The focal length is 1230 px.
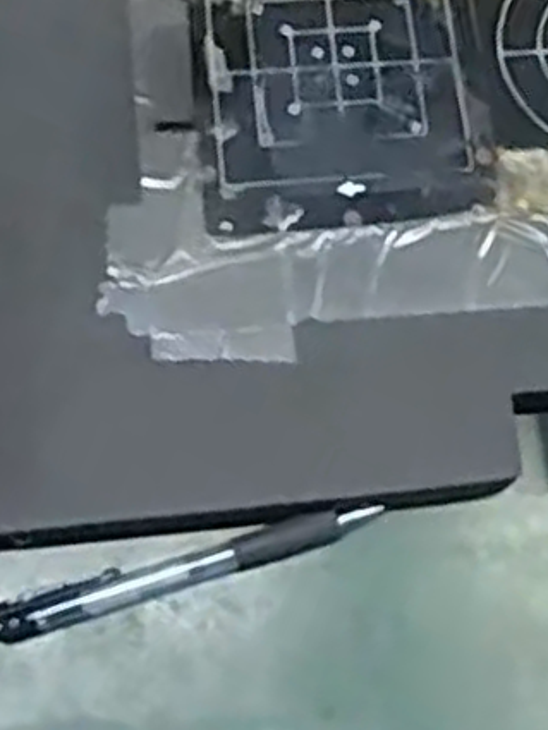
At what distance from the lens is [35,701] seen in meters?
0.403

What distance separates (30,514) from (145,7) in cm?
19.0

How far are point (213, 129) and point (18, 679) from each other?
0.200 meters

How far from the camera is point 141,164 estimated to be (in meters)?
0.435

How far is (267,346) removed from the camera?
0.419m

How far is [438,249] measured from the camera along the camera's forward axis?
429mm

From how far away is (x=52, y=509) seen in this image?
0.404m

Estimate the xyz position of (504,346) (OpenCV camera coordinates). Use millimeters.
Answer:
(79, -7, 421)

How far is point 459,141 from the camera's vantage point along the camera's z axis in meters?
0.441

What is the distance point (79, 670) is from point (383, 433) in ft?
0.418

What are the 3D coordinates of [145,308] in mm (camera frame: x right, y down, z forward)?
(-44, -19, 421)

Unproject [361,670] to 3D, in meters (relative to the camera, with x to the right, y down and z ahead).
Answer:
(0.030, 0.103, 0.418)

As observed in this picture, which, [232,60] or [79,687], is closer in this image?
[79,687]

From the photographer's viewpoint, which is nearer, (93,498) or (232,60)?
(93,498)

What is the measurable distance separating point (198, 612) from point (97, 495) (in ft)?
0.174

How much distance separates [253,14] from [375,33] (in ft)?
0.151

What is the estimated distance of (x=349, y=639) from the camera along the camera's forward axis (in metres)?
0.420

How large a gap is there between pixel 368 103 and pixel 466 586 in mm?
176

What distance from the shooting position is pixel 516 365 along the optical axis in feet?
1.377

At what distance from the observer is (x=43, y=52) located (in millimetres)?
450
